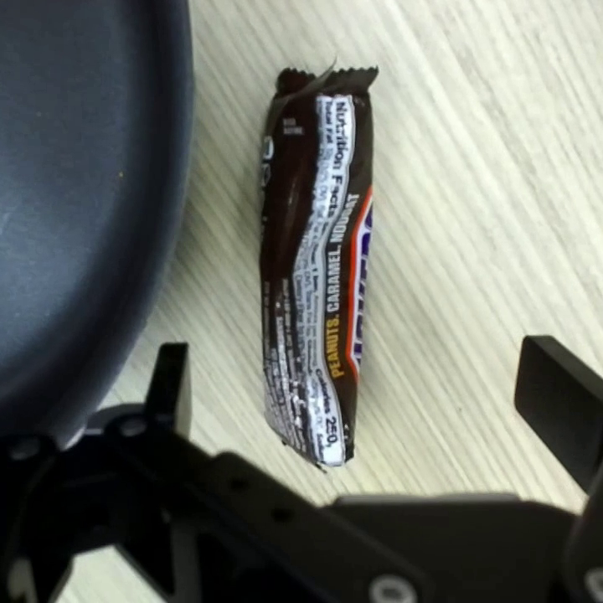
what length is the brown bar near [316, 267]
Measure in cm. Just the number.

11.7

What's the depth of the pan near [33, 185] in this frame, in cm? Just the number.

20.6

What is the depth value of the desk near [493, 208], in cm? Just the number.

19.9

